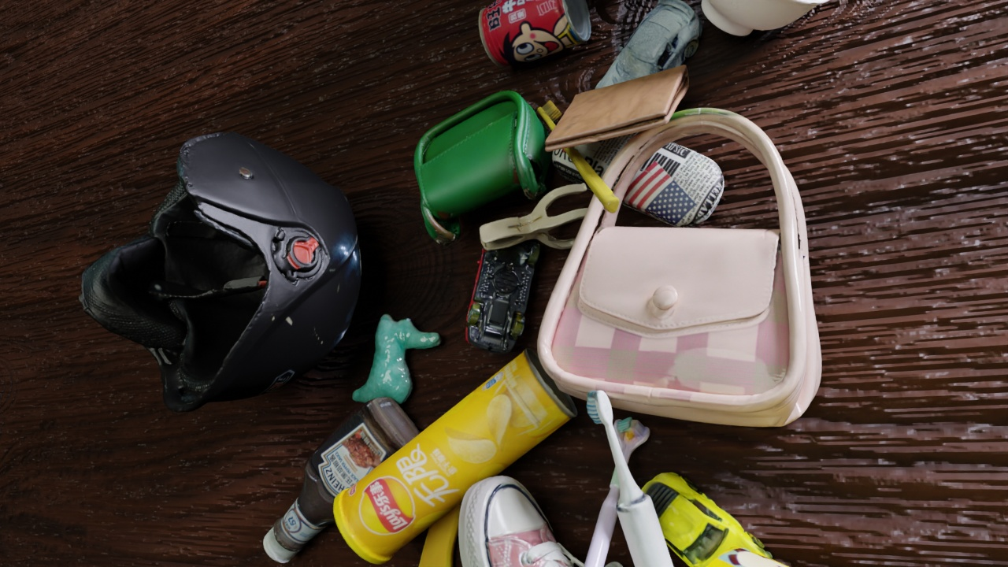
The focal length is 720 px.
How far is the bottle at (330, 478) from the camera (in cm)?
69.3
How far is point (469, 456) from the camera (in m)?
0.57
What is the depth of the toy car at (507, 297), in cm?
65.3
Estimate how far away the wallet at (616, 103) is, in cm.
58.8
